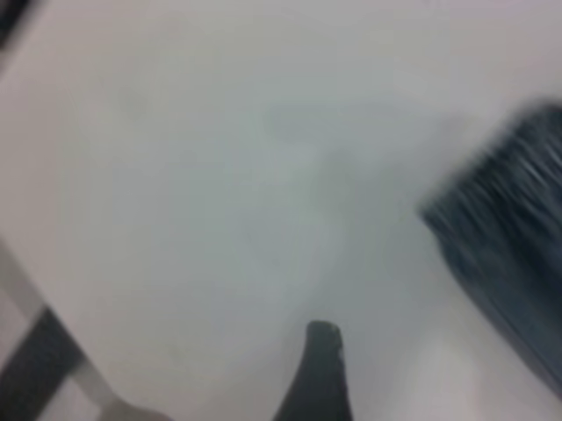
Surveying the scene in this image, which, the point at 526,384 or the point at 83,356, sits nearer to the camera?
the point at 526,384

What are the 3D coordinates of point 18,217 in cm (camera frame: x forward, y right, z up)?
(50.8, -24.3, -0.3)

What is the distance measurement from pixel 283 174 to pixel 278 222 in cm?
3.3

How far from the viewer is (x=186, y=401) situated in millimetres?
373

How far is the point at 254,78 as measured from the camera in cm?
39.0

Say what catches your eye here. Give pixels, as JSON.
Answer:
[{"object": "pants", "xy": [510, 246]}]

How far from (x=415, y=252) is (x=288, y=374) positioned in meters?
0.111

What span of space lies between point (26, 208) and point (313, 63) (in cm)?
30.9

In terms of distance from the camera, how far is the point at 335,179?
33.9cm

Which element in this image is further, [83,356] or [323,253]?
[83,356]

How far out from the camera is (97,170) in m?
0.460

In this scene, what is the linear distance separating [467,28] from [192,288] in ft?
0.808

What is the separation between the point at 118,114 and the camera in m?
0.460

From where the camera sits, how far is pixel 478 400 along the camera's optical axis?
27.5 cm

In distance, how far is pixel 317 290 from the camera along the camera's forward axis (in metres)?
0.332

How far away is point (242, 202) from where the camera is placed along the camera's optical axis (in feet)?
1.225

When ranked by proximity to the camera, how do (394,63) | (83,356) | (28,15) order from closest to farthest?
1. (394,63)
2. (83,356)
3. (28,15)

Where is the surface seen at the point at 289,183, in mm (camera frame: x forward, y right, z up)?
(356, 8, 21)
